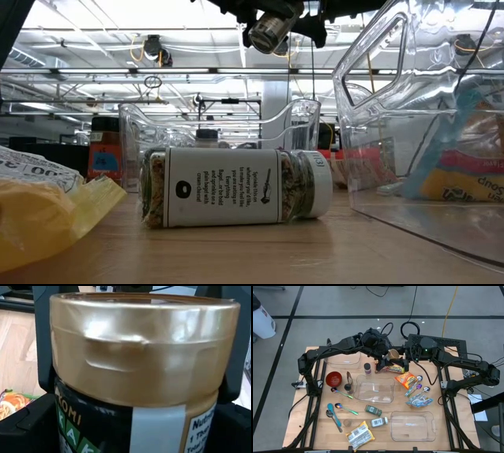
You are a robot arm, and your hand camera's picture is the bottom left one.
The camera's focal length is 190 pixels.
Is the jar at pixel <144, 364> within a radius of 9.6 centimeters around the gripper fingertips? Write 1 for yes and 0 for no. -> 1
